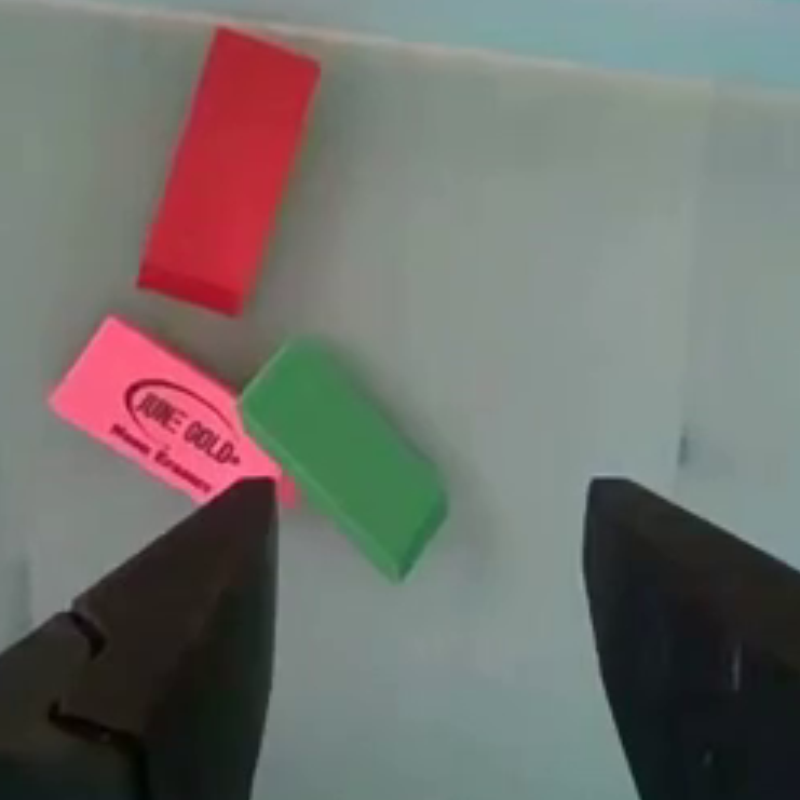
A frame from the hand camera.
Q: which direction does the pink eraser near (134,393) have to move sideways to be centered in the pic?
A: Right.
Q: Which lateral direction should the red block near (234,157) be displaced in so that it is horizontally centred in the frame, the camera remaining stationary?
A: Right.
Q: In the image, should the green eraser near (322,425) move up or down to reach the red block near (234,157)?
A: Up.
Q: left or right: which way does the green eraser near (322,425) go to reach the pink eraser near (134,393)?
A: Left.
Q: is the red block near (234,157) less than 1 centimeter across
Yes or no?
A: No.
